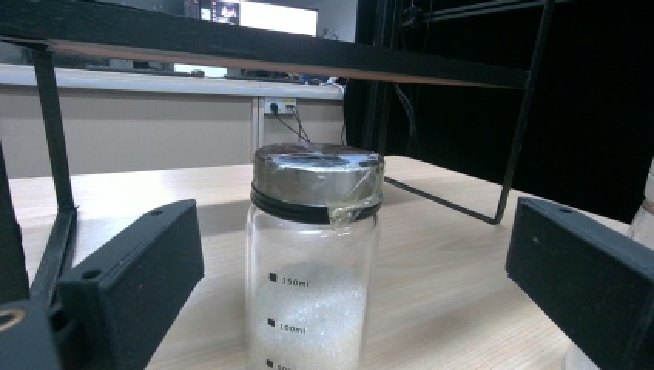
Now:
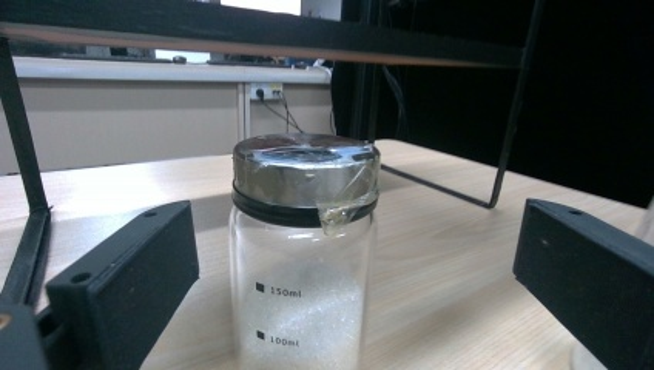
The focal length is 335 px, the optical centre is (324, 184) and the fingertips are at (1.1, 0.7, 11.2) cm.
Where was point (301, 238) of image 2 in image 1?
[311, 234]
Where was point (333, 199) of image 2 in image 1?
[341, 199]
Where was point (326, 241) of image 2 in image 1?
[333, 237]
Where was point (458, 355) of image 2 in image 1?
[456, 357]
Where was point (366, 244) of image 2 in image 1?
[370, 245]
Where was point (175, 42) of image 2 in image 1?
[203, 59]
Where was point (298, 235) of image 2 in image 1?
[308, 230]
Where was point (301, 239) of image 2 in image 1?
[311, 235]
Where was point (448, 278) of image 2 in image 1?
[449, 287]
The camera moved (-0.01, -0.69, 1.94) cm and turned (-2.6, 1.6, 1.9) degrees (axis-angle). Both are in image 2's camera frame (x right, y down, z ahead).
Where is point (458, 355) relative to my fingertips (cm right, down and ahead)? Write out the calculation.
Same point in image 1: (456, 357)
Lens distortion: small
Corrected for the turn = (456, 357) rotated by (2.6, -1.6, -1.9) degrees = (448, 332)
Shift in y = 332 - 355 = -23 px
Pixels from centre = 332 - 184 = 148 px
Depth = (focal length · move down - pixels from centre · move ahead) / shift = (335 · (-0.69) - 148 · 1.94) / (-23) = (-231.15 - 287.12) / (-23) = -518.27 / (-23) = 22.5 cm
Right of the camera ≈ 9.1 cm
Down from the camera ≈ 11.6 cm
From the fingertips = (right, down, depth) - fingertips = (9.1, 11.6, 22.5) - (1.1, 0.7, 11.2) = (8.0, 10.9, 11.3) cm
If I closed now, would that point be between the fingertips? no
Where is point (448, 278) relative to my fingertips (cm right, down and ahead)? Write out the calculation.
Same point in image 1: (449, 287)
Lens distortion: small
Corrected for the turn = (449, 287) rotated by (2.6, -1.6, -1.9) degrees = (440, 266)
Shift in y = 266 - 278 = -12 px
Pixels from centre = 266 - 184 = 82 px
Depth = (focal length · move down - pixels from centre · move ahead) / shift = (335 · (-0.69) - 82 · 1.94) / (-12) = (-231.15 - 159.08) / (-12) = -390.23 / (-12) = 32.5 cm
Right of the camera = (x - centre x) · depth / focal length = (448 - 324) · 32.5 / 335 = 12.0 cm
Down from the camera = (y - centre y) · depth / focal length = (278 - 184) · 32.5 / 335 = 9.1 cm
From the fingertips = (right, down, depth) - fingertips = (12.0, 9.1, 32.5) - (1.1, 0.7, 11.2) = (10.9, 8.4, 21.3) cm
If I closed now, would that point be between the fingertips? no
